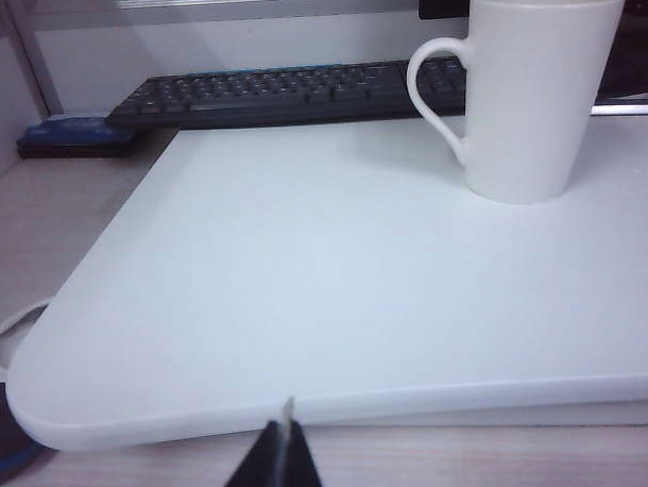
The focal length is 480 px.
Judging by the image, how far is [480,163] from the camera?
329mm

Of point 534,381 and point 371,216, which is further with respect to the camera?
point 371,216

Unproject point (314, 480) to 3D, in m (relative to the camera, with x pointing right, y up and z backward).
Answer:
(-0.001, -0.039, -0.079)

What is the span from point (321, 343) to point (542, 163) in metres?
0.189

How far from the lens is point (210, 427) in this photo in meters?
0.210

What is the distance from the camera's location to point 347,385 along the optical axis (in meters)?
0.214

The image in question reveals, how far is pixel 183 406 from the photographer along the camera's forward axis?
21.2 cm

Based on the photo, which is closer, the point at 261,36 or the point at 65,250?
the point at 65,250

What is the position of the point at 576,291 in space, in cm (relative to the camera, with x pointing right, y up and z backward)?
(13.3, -2.6, -25.3)

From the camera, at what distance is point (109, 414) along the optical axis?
21.1cm

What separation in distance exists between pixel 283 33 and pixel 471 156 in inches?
12.84

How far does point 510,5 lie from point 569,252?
0.143m

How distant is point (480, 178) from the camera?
0.336m

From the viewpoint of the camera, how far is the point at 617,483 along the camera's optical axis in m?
0.212

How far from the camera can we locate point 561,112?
288 mm

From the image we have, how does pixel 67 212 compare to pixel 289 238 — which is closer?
pixel 289 238

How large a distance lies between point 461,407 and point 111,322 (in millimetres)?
182

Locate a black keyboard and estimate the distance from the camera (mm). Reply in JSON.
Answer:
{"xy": [293, 91], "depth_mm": 485}
